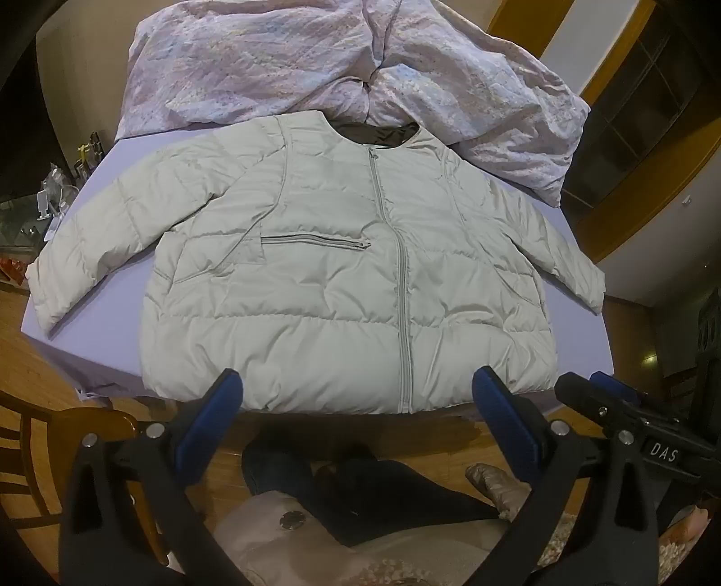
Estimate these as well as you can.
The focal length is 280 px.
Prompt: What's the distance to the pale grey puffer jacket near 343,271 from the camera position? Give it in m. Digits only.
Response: 0.309

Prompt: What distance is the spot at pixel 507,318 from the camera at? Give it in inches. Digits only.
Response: 14.9

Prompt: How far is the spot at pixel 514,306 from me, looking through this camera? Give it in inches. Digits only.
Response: 15.1

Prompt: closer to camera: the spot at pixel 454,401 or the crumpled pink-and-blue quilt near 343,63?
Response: spot at pixel 454,401

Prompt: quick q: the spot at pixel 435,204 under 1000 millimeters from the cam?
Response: Yes

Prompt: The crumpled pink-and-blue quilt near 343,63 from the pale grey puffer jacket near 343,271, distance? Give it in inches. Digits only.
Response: 17.8

